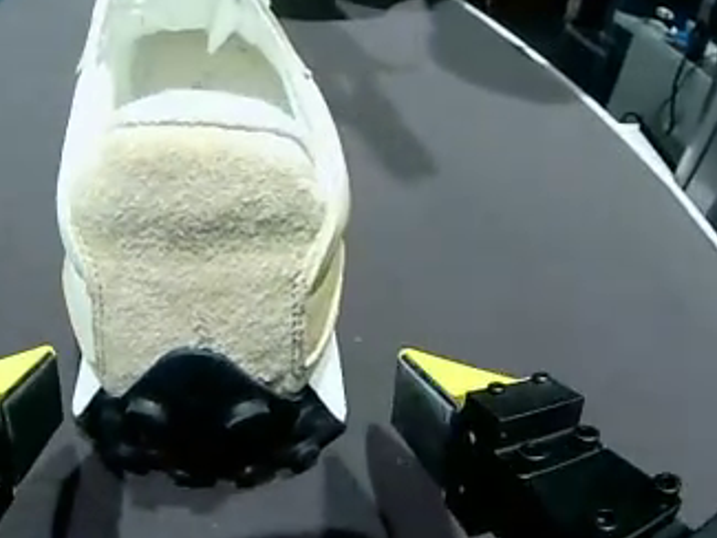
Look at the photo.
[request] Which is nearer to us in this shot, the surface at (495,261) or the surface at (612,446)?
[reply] surface at (612,446)
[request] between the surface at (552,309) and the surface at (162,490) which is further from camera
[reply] surface at (552,309)
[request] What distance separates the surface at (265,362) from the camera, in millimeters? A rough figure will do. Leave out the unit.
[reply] 96
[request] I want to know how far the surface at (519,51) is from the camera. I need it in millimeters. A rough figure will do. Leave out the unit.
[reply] 455
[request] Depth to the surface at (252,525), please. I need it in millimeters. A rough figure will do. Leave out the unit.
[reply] 132
